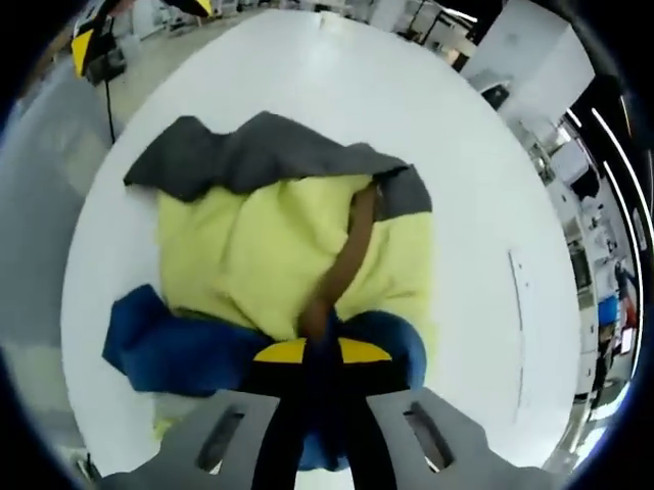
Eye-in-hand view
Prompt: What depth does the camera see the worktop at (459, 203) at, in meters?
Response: Close to 0.241 m.

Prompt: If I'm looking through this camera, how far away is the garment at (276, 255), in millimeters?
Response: It's about 157 mm away.

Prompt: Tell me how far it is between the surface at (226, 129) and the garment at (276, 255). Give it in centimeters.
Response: Somewhere around 16.2 cm.

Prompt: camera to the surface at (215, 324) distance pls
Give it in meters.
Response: About 0.111 m.

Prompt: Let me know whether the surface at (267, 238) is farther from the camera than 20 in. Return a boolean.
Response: False

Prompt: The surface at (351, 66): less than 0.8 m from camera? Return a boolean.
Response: True

